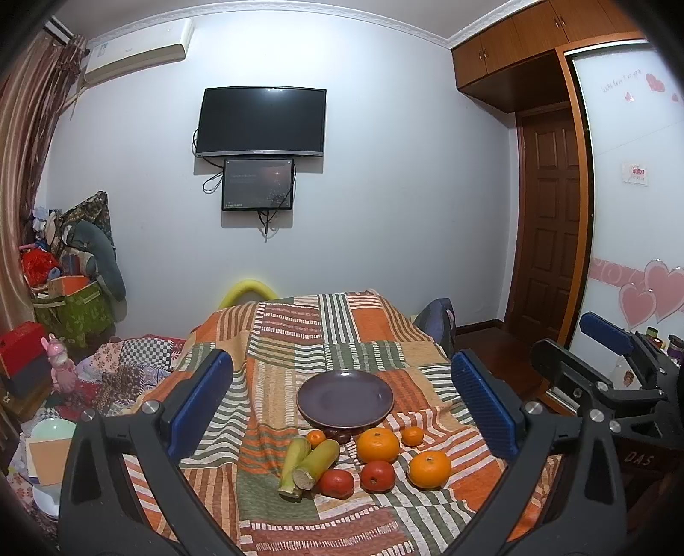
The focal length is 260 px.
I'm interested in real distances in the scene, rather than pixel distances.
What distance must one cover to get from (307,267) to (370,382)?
1090 mm

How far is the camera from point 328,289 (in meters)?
1.626

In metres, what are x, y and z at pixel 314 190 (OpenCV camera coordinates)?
(-0.166, -0.493, 1.466)

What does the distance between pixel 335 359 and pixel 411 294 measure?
126.3 cm

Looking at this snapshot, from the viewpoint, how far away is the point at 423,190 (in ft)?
5.462

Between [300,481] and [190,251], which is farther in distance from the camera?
[190,251]

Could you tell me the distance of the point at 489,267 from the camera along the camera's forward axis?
6.588 feet

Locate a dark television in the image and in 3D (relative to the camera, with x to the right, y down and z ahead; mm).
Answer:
(262,122), at (-445, -842, 1215)

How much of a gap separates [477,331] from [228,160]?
2324mm

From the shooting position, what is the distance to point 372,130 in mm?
1473

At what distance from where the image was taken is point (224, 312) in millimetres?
753

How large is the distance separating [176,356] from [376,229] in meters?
1.314

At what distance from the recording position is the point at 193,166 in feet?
4.016

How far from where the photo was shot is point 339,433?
0.394 metres

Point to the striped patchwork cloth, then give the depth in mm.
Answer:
[299, 342], 695 mm

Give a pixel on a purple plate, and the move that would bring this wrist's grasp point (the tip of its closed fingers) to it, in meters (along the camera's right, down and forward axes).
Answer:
(345, 399), offset (0.004, 0.215, 0.364)

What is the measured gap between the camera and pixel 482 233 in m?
1.902

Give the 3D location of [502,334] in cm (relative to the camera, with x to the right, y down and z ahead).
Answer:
(145.7, 53.1, 205.0)

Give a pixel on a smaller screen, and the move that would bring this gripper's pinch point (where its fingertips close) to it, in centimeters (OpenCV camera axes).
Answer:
[257, 184], offset (-45.8, -52.2, 116.1)

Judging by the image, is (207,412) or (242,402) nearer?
(207,412)
